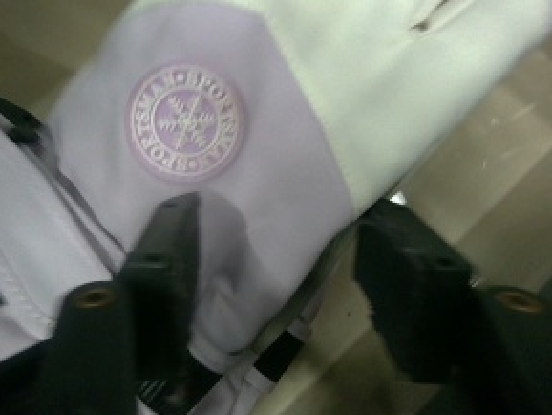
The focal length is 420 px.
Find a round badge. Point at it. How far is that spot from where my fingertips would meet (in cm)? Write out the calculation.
Where the fingertips would meet: pixel (270, 234), depth ~ 11.2 cm
Round badge: pixel (188, 123), depth ~ 10.4 cm
Ahead = object depth - fingertip depth = 10.4 - 11.2 = -0.8 cm
Right of the fingertips ~ -2.1 cm
Down from the fingertips ~ -2.8 cm
Distance = sqrt(ahead**2 + right**2 + down**2) = sqrt((-0.8)**2 + (-2.1)**2 + (-2.8)**2) = 3.6 cm
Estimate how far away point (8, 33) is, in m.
0.167
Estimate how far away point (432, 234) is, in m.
0.081
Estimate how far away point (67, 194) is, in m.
0.108
